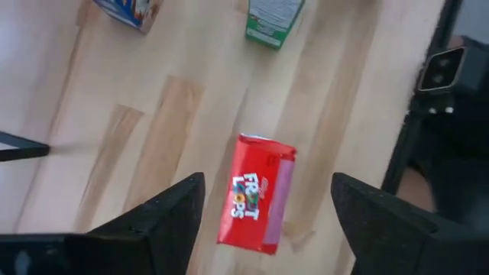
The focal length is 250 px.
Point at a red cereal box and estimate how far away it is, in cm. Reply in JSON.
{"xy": [263, 160], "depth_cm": 15.6}
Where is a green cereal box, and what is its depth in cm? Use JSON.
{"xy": [272, 14], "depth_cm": 20.1}
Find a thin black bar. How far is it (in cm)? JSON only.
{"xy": [31, 149], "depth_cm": 24.3}
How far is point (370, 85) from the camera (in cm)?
28.5
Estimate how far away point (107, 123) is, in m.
0.268
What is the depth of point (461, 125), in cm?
27.9
